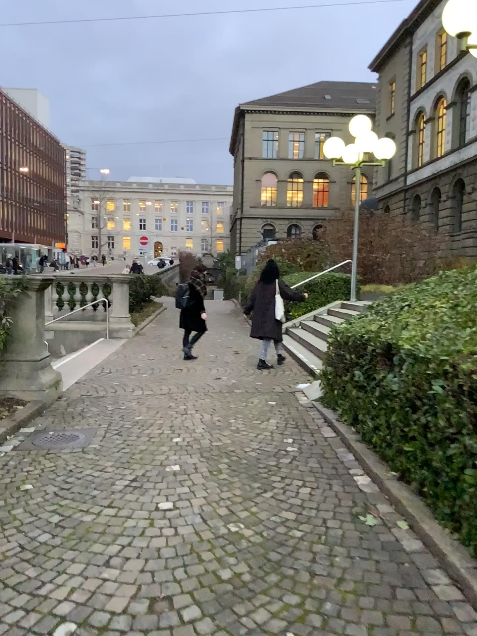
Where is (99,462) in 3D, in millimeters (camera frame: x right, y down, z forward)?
(-1051, 1149, 4000)

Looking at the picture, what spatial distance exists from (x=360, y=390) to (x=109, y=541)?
2514 mm

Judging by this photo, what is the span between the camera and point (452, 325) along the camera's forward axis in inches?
141

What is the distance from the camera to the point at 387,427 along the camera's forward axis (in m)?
3.79

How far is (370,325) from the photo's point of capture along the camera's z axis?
4.75 meters

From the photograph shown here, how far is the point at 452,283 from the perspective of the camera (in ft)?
15.8

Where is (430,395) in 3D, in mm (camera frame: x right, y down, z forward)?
(1165, 509, 3186)

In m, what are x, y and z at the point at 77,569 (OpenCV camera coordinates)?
(-0.79, 1.27, 2.59)

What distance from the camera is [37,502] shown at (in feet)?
11.0

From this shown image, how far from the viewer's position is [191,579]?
2.51m

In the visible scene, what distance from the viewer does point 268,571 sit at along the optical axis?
8.43ft

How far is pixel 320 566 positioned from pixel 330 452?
5.43 feet

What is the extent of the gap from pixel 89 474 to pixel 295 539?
5.40 ft

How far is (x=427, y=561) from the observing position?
262 centimetres

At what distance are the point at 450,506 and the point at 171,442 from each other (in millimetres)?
2328

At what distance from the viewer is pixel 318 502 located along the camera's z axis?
332 cm

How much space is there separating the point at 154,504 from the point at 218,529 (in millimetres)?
509
